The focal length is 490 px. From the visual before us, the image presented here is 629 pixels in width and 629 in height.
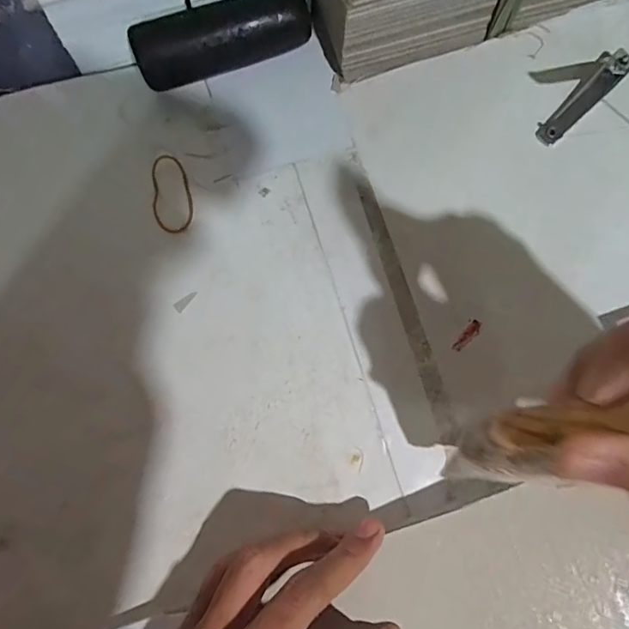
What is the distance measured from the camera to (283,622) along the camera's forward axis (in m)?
0.198

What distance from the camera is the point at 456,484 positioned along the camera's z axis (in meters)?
0.258

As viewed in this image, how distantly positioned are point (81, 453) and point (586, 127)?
0.354m

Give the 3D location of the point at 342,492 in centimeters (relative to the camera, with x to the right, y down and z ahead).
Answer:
(1.5, 9.5, 26.0)

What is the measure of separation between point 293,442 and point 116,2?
26.8 cm

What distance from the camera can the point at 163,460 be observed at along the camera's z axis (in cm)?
26.9

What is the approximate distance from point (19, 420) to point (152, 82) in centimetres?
21.0

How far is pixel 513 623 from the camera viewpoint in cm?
22.2

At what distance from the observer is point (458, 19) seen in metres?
0.291

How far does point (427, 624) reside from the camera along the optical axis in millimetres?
231

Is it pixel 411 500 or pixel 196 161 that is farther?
pixel 196 161

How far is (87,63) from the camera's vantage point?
313mm

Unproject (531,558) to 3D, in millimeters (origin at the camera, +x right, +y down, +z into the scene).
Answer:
(103, 115, 227)

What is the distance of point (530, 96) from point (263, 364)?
23.3 centimetres

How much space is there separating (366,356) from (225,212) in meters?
0.121

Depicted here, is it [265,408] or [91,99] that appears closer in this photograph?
[265,408]

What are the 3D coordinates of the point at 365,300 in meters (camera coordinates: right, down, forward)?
(0.029, -0.008, 0.279)

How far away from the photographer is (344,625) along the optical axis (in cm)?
23.3

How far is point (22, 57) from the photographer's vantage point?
33.1 centimetres

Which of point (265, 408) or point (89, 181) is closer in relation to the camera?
point (265, 408)

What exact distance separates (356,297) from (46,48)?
0.268m
